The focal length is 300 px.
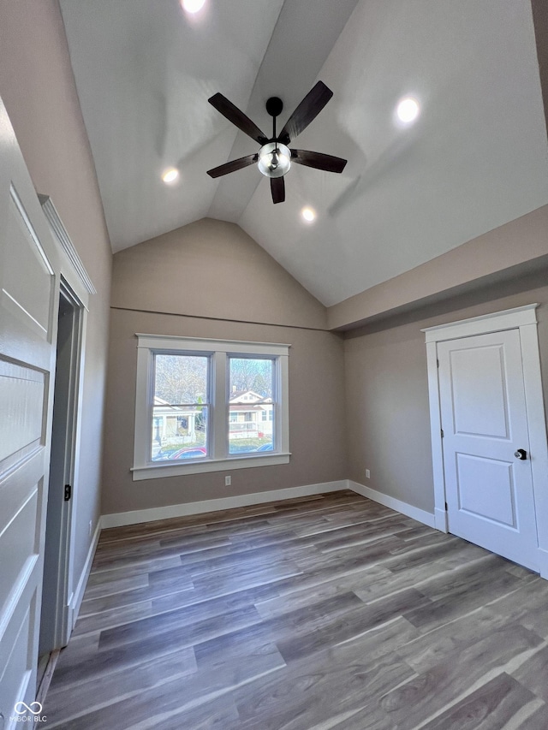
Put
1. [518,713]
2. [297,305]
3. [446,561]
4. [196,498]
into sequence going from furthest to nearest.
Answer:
1. [297,305]
2. [196,498]
3. [446,561]
4. [518,713]

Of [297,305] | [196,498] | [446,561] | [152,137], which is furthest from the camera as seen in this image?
[297,305]

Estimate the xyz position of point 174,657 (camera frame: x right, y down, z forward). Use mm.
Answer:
(-570, 1673, 1739)

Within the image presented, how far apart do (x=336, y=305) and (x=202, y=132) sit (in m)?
2.81

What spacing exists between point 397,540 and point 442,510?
639 mm

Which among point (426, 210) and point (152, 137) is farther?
point (426, 210)

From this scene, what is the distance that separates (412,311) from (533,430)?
174 cm

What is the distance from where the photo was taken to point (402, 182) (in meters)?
2.66

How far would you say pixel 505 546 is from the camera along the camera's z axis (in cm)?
274

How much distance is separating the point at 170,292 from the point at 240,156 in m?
1.71

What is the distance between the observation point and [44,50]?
123 cm

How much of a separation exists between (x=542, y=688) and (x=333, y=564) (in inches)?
54.7

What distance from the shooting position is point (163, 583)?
2.40 meters

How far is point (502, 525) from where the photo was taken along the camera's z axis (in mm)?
2785

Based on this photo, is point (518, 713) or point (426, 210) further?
point (426, 210)

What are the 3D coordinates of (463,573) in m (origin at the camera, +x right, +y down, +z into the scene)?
(1.56, 1.72, 2.50)

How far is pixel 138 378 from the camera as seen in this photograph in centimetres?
361

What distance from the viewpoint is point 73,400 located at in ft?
6.27

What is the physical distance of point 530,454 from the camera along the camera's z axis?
2609 millimetres

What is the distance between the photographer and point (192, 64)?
6.31ft

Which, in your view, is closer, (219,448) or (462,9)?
(462,9)

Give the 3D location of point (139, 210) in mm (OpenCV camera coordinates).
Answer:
(-1354, -1557, 3076)

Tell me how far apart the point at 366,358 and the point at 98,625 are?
396 cm
